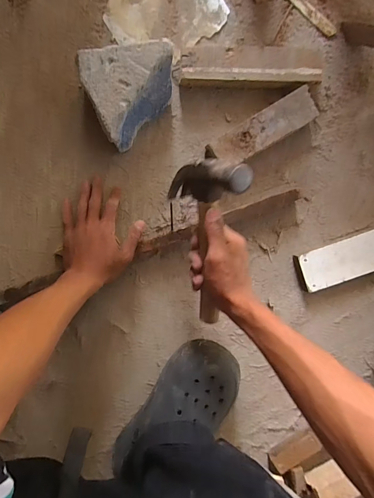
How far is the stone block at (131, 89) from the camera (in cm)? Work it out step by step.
Opposite edges: (123, 45), (123, 152)
Physical span: about 16.0 cm
Apparent span = 152 - 45 = 107 px
Focal length: about 310 px
Distance from the camera = focal length * physical span / apparent span = 310 * 16.0 / 107 = 46.4 cm
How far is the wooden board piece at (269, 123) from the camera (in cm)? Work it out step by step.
Opposite edges: (217, 156), (313, 99)
Physical span: about 17.5 cm
Apparent span = sqrt((313 - 217)^2 + (156 - 99)^2) = 112 px
Distance from the camera = focal length * physical span / apparent span = 310 * 17.5 / 112 = 48.4 cm
